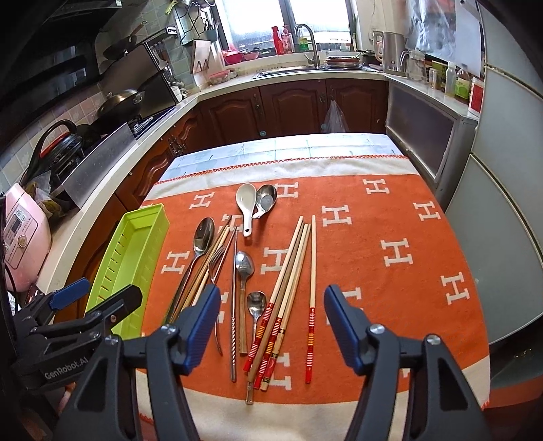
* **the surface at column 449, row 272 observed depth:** 0.22 metres.
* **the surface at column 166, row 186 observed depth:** 0.48 metres.
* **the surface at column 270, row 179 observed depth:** 0.41 metres.
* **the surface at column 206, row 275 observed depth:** 0.29 metres.
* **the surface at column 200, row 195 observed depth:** 0.42 metres.
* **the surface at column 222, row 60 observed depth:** 1.12 metres.
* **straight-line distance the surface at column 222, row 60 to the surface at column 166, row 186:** 1.35 metres.
